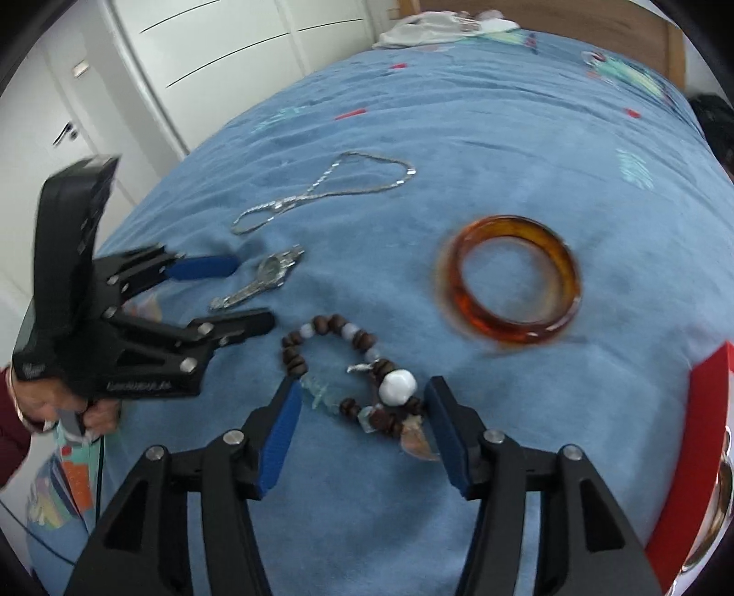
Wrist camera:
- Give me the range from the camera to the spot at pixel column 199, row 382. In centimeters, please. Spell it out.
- eleven centimetres
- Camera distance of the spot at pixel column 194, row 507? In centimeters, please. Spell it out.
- eleven centimetres
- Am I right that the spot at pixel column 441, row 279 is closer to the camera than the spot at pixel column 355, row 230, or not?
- yep
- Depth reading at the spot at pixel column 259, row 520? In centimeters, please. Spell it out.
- ten centimetres
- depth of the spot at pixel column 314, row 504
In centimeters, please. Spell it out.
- ten centimetres
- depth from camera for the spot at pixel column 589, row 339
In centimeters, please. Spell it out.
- ten centimetres
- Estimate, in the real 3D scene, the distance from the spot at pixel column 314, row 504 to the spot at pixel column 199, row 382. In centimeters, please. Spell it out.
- eight centimetres
